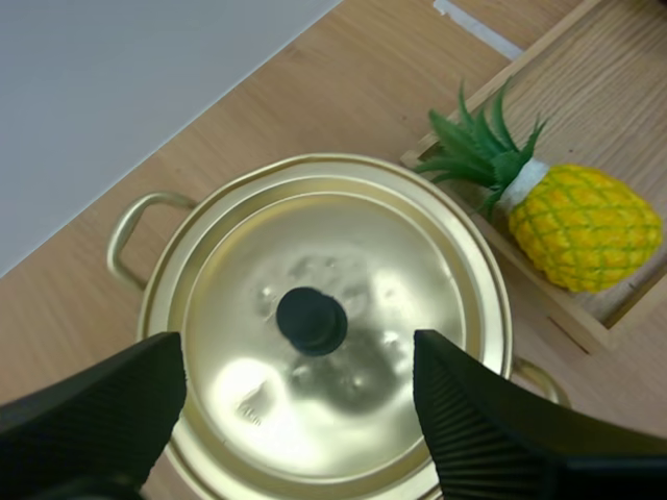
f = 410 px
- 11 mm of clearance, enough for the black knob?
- No
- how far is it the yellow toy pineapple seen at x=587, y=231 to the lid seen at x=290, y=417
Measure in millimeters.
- Approximately 162 mm
